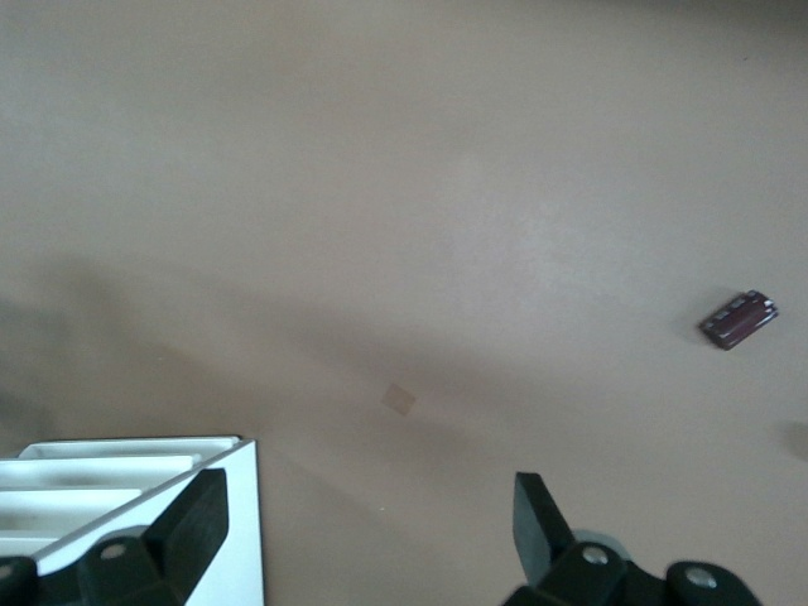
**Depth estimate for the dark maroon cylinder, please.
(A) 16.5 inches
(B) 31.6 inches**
A

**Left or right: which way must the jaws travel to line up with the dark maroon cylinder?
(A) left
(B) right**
B

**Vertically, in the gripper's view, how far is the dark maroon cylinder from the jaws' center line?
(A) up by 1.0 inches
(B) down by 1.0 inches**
A

